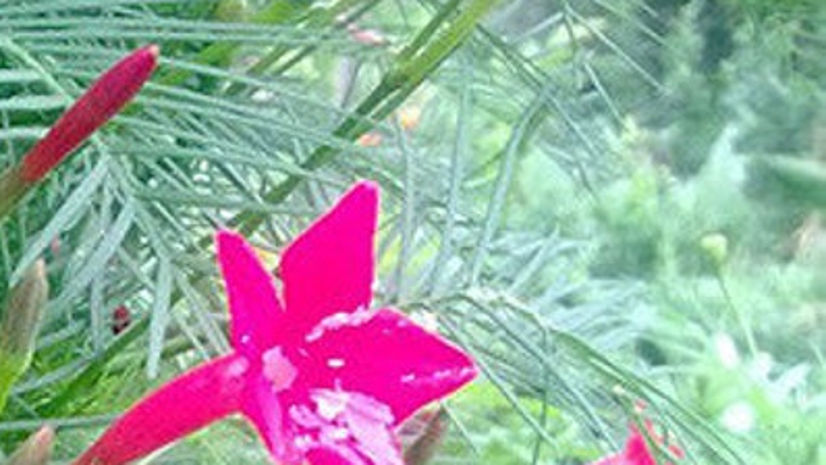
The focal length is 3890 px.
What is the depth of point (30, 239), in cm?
27.6
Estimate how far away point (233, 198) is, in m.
0.27
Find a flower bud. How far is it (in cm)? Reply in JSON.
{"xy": [17, 337], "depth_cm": 23.4}
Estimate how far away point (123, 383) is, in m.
0.30
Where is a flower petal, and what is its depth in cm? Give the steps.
Pixel: (393, 360)
Opposite edges: (308, 337), (470, 380)
Apparent size = √((470 - 308)² + (380 - 337)²) = 168 px
Real size ≈ 1.0 cm
Depth = focal length · real size / apparent size = 3890 · 1.0 / 168 = 23.2 cm
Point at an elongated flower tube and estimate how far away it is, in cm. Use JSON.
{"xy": [304, 366], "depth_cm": 24.1}
